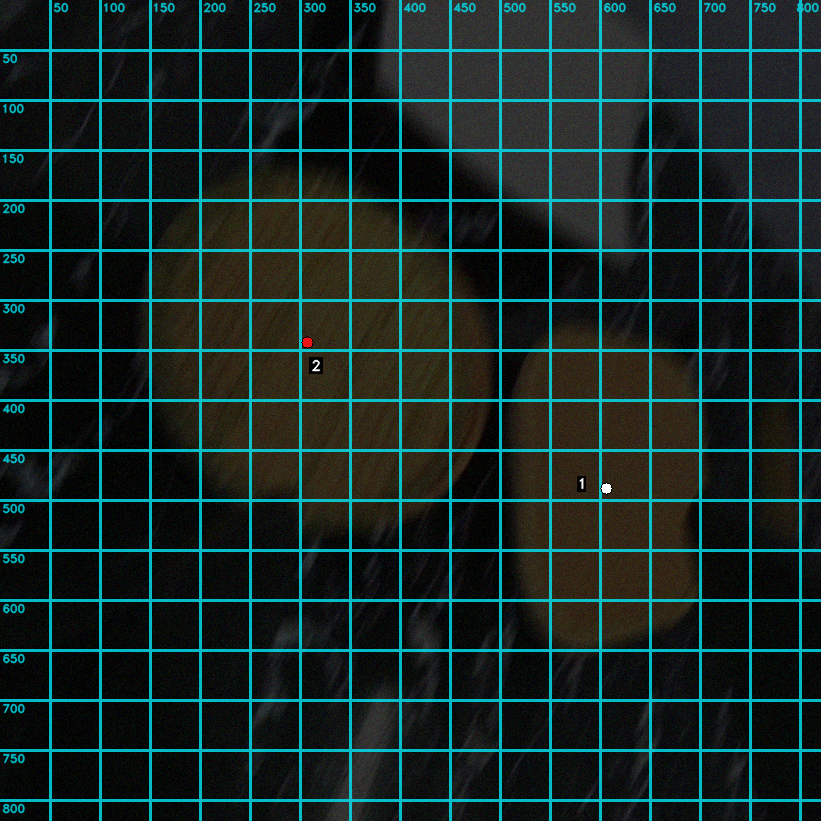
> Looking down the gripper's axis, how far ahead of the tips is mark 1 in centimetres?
18.3 centimetres
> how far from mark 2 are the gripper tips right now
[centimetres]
21.5 centimetres
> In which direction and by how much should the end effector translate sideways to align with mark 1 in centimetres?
Right 7.1 centimetres
